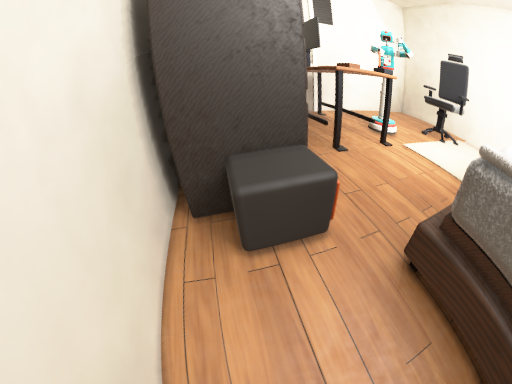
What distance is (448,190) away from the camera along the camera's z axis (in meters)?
0.967

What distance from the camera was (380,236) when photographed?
0.770 m

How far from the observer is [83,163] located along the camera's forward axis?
33.4cm

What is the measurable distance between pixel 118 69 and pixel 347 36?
3773 millimetres

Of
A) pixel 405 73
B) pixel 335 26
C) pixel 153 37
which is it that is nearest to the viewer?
pixel 153 37

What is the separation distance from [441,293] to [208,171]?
1.087 meters

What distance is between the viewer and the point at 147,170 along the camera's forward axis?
76.1 centimetres

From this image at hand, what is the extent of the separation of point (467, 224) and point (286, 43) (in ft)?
3.050

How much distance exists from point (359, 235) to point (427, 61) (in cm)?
446.1

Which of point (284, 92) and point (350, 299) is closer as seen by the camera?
point (350, 299)

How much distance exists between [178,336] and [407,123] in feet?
13.179

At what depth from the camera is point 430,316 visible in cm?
39.7

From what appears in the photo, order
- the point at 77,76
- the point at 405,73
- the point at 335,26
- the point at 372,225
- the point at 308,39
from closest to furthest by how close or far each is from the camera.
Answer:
the point at 77,76 < the point at 372,225 < the point at 308,39 < the point at 335,26 < the point at 405,73

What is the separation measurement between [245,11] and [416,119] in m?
4.354

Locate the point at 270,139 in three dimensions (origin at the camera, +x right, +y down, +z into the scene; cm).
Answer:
(6.5, -23.6, 85.4)

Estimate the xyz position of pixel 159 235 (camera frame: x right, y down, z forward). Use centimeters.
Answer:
(-42.2, 19.0, 76.7)

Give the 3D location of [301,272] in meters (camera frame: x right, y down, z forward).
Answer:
(0.173, 0.307, 0.686)

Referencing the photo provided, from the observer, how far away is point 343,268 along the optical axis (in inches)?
26.41

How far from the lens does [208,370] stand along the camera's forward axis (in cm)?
39.6

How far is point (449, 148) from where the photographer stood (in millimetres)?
1603

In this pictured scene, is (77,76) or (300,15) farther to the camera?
(300,15)

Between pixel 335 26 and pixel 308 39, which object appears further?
pixel 335 26

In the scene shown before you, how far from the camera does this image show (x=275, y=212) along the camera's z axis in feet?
2.259
